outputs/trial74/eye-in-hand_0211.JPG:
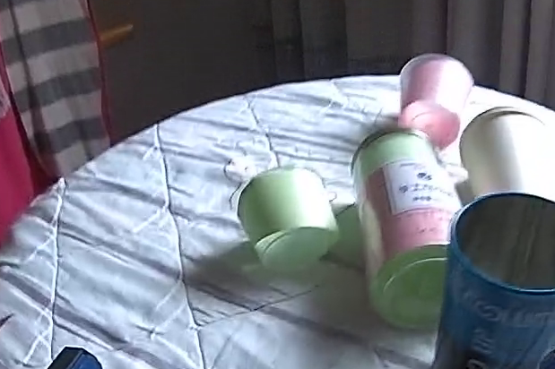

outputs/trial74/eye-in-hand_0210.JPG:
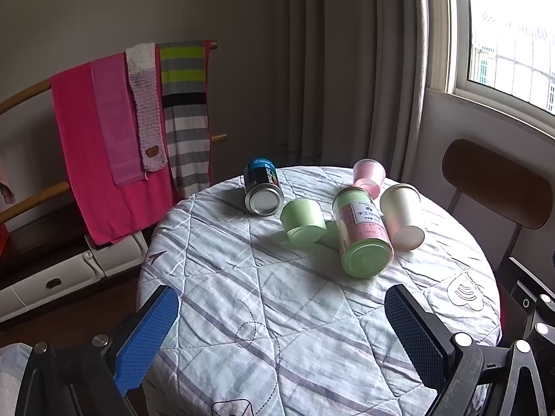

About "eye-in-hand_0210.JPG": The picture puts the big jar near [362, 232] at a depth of 282 mm.
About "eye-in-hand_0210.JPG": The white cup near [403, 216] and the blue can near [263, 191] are 217 mm apart.
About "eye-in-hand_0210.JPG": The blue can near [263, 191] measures 59 mm across.
